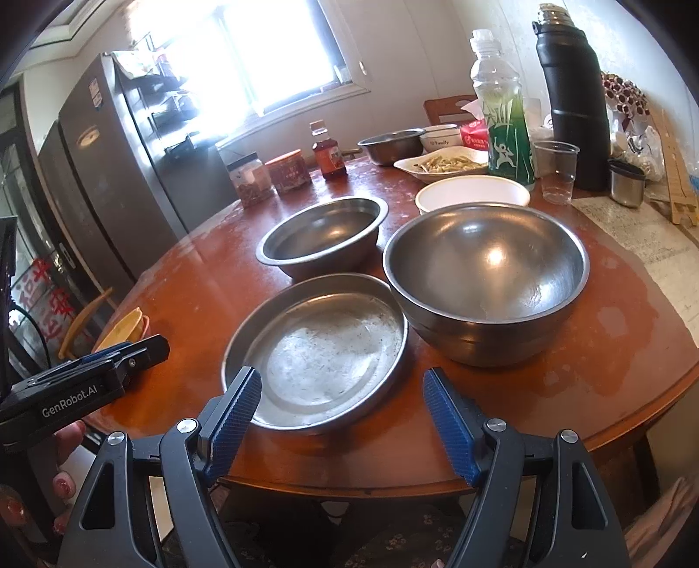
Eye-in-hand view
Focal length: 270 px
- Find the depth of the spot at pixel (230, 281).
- 0.345m.
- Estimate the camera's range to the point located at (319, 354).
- 0.194m.
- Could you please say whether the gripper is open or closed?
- It is open.
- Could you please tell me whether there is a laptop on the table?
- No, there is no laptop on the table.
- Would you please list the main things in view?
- Metal bowls, a shallow metal dish, bottles, a clear cup, a table, a refrigerator, a window
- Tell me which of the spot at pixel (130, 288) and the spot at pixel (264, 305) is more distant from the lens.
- The spot at pixel (130, 288).
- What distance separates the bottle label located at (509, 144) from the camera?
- 0.252m.
